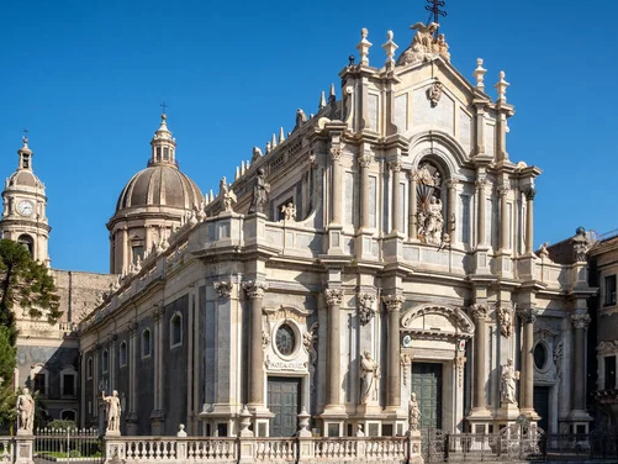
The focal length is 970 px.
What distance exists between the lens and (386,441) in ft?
101

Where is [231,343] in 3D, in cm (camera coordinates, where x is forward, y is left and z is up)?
(3447, 275, -396)

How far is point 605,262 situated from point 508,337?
6.02 meters

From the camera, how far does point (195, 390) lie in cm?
3607

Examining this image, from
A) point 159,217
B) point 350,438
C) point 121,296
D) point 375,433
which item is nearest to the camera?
point 350,438

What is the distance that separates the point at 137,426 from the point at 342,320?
13.8m

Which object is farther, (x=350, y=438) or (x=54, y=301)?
(x=54, y=301)

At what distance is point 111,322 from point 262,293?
22049 mm

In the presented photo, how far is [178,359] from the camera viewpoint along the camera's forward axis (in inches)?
1540

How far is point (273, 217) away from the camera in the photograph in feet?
137

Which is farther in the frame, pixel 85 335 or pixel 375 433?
pixel 85 335

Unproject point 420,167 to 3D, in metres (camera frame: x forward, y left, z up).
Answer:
(40.55, -4.63, 2.70)

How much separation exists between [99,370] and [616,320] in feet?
105

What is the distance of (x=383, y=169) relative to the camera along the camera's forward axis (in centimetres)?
3843

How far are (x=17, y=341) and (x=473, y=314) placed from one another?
38.1 metres

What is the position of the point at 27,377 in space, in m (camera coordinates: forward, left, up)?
(67.08, 19.38, -9.99)

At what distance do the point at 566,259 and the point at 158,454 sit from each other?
25148 millimetres

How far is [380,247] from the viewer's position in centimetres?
3798

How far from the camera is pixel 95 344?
60.9 metres

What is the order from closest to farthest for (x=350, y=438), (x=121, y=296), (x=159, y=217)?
(x=350, y=438), (x=121, y=296), (x=159, y=217)

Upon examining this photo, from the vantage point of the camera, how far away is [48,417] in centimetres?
6644

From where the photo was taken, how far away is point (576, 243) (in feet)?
141

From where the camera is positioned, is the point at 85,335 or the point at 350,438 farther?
the point at 85,335
